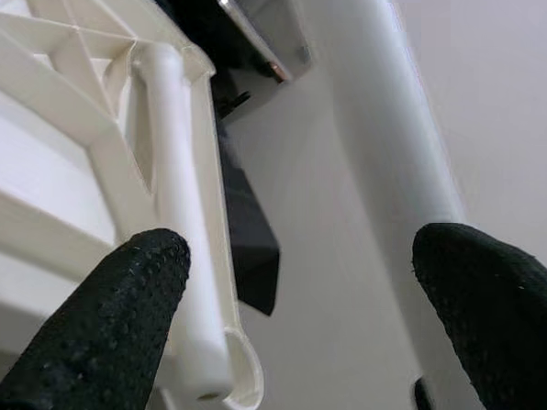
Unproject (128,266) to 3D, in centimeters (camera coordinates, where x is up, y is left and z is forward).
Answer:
(-1.2, 2.9, 7.4)

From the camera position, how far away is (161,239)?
9.0cm

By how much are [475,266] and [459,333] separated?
0.051ft

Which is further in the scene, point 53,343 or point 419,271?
point 419,271

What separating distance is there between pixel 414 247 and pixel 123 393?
0.077 m

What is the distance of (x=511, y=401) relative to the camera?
2.55 inches

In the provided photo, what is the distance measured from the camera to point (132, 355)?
0.068 metres

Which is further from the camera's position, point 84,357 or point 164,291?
point 164,291

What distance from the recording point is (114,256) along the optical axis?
80mm

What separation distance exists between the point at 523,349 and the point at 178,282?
74 millimetres

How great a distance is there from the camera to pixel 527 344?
6.3 centimetres

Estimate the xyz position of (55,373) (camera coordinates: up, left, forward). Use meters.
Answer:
(-0.024, 0.032, 0.054)

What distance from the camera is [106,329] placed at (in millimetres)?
62

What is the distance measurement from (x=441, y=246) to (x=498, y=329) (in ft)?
0.080

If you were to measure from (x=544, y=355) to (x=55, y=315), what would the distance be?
8.1cm

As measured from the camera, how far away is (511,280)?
6.8cm

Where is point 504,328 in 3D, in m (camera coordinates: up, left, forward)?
(-0.023, -0.042, 0.068)

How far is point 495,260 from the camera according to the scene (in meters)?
0.073

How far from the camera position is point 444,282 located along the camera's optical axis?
87mm

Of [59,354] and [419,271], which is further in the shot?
[419,271]

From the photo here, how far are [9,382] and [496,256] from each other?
0.086 m
